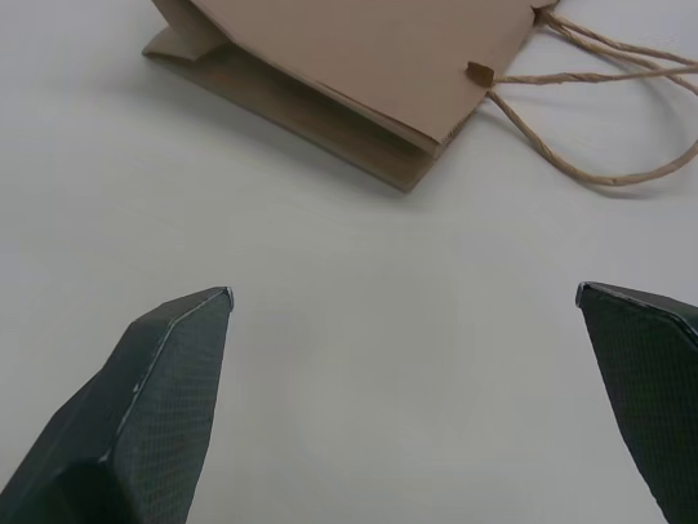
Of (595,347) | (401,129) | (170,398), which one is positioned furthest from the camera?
(401,129)

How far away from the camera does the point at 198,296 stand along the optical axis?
0.311 ft

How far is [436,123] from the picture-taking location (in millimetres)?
182

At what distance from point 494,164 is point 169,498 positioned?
0.579 feet

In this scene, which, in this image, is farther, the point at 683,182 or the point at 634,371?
the point at 683,182

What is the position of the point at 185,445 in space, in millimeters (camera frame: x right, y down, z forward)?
(-24, 27, 73)

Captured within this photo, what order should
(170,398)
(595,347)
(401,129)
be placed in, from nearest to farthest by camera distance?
(170,398) → (595,347) → (401,129)

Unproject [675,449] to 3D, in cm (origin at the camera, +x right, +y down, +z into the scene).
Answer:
(4.7, 2.7, 7.1)

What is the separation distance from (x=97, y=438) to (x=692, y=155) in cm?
23.4

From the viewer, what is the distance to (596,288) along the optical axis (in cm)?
9.2

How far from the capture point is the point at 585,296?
3.78 inches

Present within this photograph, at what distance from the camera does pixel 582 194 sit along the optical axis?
0.653 feet

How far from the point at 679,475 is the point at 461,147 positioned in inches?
6.22

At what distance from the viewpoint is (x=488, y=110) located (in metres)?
0.22

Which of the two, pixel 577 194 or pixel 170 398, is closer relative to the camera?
pixel 170 398

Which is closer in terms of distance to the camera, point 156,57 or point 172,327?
point 172,327

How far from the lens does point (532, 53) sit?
0.815 feet

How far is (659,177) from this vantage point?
204 mm

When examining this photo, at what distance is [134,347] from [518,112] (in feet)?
0.66

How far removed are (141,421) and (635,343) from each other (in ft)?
0.25

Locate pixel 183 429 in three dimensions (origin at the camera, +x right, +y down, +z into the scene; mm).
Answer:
(-24, 24, 73)

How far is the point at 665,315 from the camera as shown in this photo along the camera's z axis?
0.07 metres

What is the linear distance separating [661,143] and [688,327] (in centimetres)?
18.4
